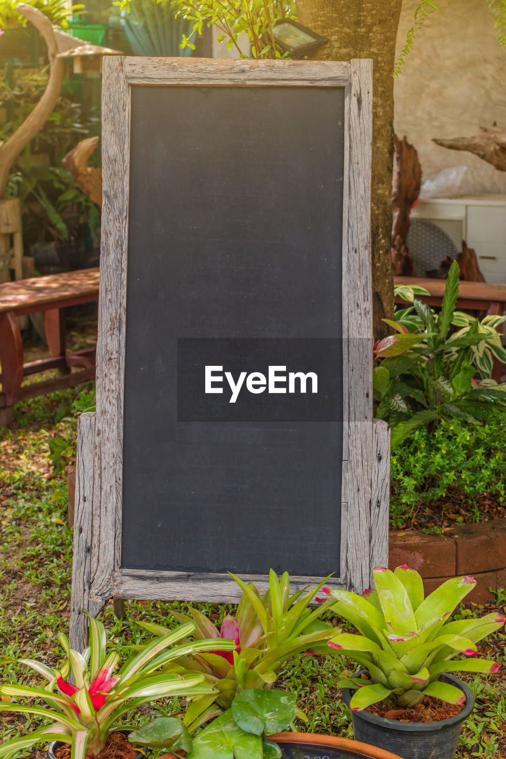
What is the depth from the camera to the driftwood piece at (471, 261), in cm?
575.0
